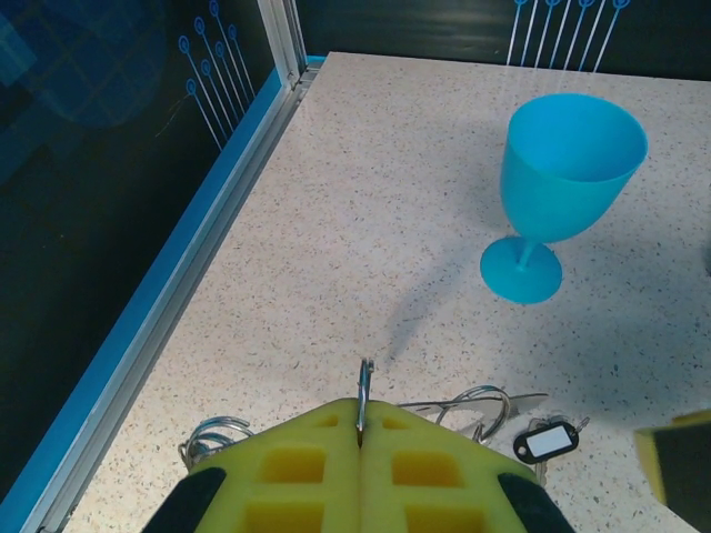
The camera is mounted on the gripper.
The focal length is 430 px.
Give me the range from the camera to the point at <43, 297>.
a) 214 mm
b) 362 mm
b
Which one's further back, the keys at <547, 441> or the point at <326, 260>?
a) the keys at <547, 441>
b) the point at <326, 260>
b
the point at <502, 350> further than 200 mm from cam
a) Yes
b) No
a
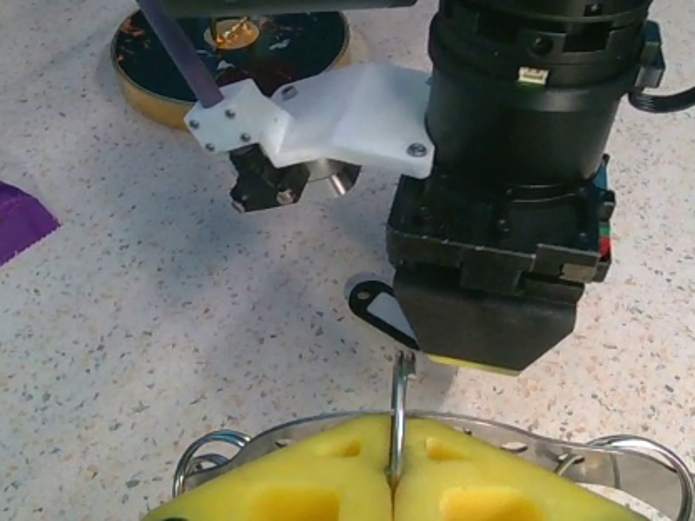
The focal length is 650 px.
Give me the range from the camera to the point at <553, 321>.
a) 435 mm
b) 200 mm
b
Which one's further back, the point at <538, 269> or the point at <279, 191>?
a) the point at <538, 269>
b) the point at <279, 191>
b
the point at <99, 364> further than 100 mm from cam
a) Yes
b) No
a
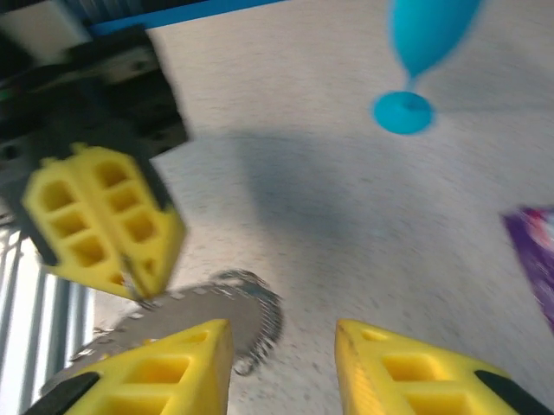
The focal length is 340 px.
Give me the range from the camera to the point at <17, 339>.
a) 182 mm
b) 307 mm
b
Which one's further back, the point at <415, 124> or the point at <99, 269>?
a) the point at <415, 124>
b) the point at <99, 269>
a
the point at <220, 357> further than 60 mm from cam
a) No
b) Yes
b
